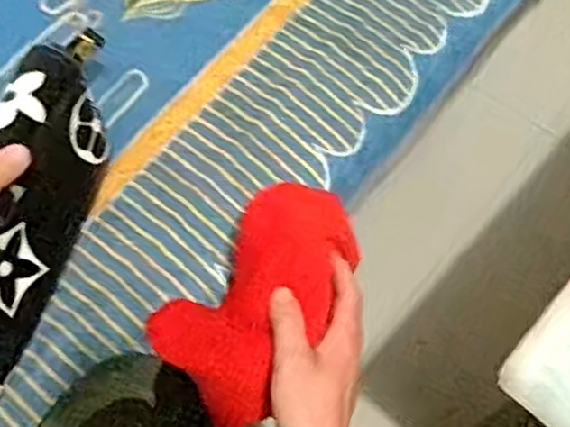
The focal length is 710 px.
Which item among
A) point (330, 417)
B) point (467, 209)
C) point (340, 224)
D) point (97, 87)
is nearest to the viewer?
point (330, 417)

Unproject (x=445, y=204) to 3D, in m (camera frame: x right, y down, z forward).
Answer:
(0.253, -0.015, 1.122)

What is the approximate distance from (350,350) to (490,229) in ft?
2.120

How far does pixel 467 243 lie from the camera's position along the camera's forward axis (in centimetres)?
107.1

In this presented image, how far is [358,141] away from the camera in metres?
0.673

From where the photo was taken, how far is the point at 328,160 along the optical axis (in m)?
0.661

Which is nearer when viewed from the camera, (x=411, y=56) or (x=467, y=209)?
(x=411, y=56)

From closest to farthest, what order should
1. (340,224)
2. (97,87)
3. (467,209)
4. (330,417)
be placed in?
1. (330,417)
2. (340,224)
3. (97,87)
4. (467,209)

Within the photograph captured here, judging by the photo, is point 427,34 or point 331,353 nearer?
point 331,353

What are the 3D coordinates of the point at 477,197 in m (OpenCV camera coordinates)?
(0.303, -0.025, 1.124)

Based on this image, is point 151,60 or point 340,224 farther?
point 151,60

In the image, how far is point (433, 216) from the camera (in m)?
1.109

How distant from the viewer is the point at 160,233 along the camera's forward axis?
612 mm

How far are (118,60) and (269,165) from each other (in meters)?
0.189

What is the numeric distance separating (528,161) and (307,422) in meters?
0.809

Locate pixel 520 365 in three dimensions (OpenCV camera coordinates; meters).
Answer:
(0.163, 0.105, 0.495)

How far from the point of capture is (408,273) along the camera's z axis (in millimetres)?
1062

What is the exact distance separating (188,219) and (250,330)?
11.7 cm

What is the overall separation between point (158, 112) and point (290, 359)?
1.007 ft

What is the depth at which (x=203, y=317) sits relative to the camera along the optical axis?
1.896 feet

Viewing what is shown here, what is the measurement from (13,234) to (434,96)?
0.443m

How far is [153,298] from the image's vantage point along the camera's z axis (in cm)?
58.2

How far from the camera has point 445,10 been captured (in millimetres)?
739
